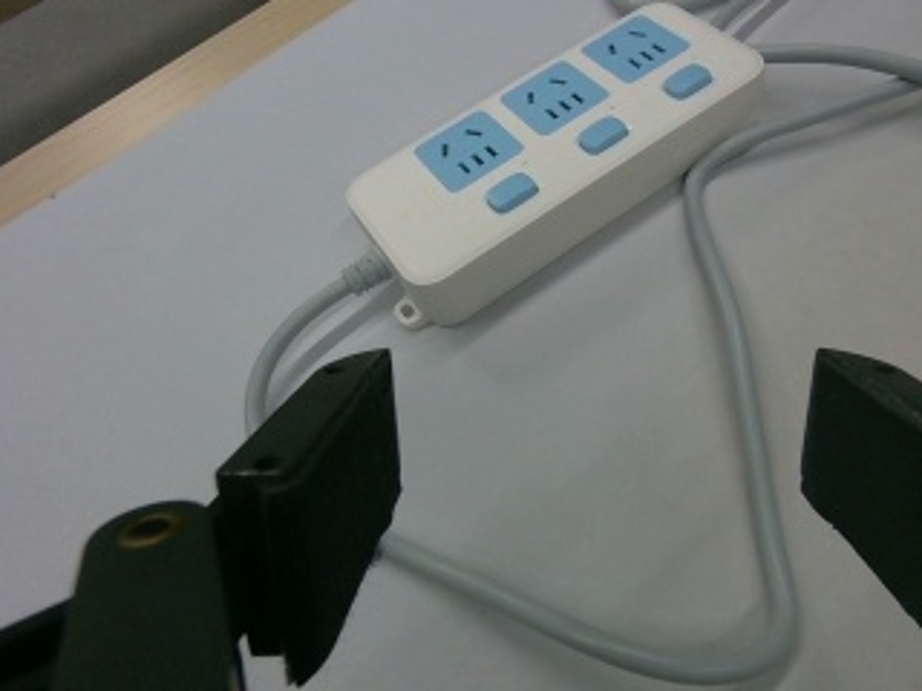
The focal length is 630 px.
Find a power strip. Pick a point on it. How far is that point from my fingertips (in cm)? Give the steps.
Where the fingertips would meet: pixel (606, 387), depth ≈ 11.4 cm
Power strip: pixel (491, 194), depth ≈ 23.0 cm
Ahead = object depth - fingertip depth = 23.0 - 11.4 = 11.6 cm
Right of the fingertips ≈ -3.2 cm
Down from the fingertips ≈ -6.3 cm
Distance = √(ahead² + right² + down²) = √(11.6² + (-3.2)² + (-6.3)²) = 13.6 cm
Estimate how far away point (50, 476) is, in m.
0.238
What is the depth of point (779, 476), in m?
0.195
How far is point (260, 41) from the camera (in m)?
0.407
